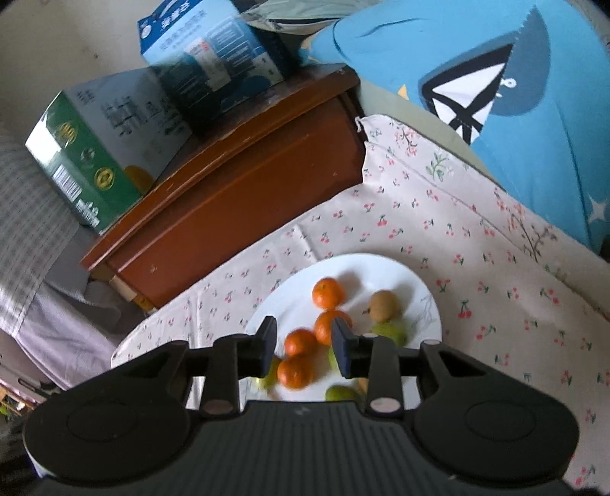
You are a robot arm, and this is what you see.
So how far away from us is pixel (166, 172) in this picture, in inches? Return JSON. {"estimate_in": 14.1}
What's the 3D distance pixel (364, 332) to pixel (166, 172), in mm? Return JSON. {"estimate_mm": 332}
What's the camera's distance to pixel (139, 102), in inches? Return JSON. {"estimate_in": 14.9}
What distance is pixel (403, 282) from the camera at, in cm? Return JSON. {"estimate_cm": 24.8}
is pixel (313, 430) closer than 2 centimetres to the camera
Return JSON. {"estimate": false}
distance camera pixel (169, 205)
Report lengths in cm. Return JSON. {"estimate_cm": 35.1}
